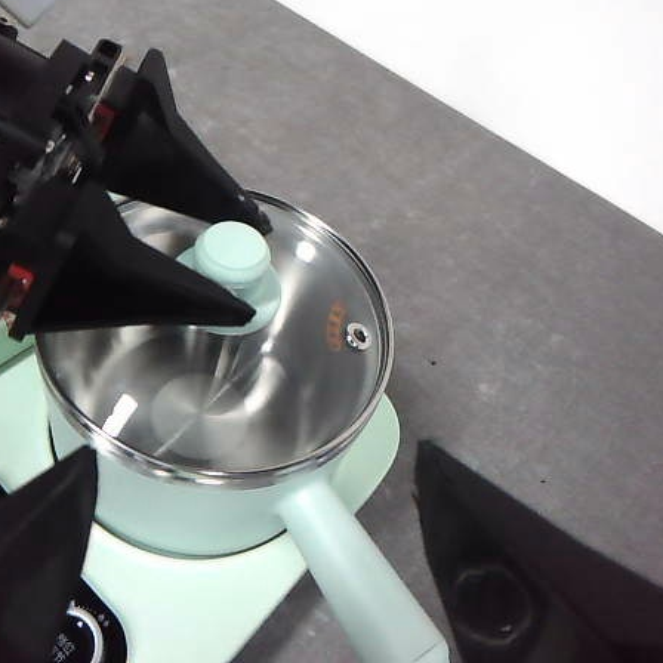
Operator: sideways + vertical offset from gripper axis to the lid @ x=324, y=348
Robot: 1.2 inches to the right, 2.3 inches down
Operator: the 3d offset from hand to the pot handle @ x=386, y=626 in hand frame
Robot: 1.9 inches to the right, 5.0 inches down, 3.3 inches forward
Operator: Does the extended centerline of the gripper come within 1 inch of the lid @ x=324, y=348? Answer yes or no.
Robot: no
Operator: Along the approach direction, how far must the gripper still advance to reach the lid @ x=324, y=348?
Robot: 6.9 inches
